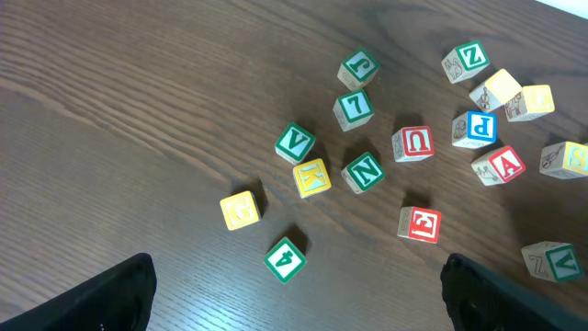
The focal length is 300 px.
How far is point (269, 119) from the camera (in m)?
0.328
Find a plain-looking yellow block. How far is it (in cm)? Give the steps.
Pixel: (237, 205)
Edge pixels: (223, 216), (256, 205)
Apparent size = √((256 − 223)² + (216 − 205)²) = 35 px
True size ≈ 3.2 cm
Distance from the camera = focal length × true size ÷ apparent size = 300 × 3.2 ÷ 35 = 27.4 cm
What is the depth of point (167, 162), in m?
0.318
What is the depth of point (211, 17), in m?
0.349
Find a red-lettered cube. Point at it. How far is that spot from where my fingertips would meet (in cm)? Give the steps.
Where the fingertips would meet: at (293, 271), depth ≈ 9.5 cm
Red-lettered cube: at (419, 223), depth ≈ 28.3 cm
Forward = object depth − fingertip depth = 28.3 − 9.5 = 18.8 cm
Right of the fingertips ≈ 11.8 cm
Down from the fingertips ≈ 2.1 cm
Total distance = √(forward² + right² + down²) = √(18.8² + 11.8² + 2.1²) = 22.3 cm
